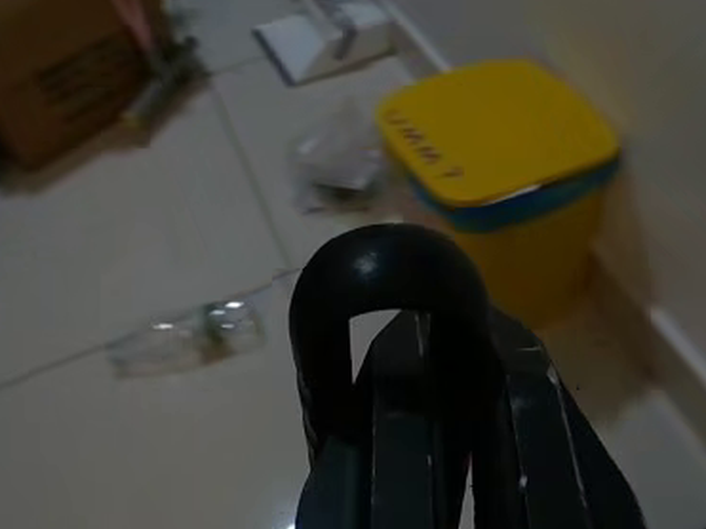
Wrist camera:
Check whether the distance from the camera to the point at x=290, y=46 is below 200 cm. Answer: yes
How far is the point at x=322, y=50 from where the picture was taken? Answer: 126.2 cm
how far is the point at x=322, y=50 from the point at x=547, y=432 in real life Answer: 124.5 cm
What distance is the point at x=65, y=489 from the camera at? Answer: 88.5 cm
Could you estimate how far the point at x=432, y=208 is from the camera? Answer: 79.2 cm
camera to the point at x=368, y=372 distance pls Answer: 8.5 cm
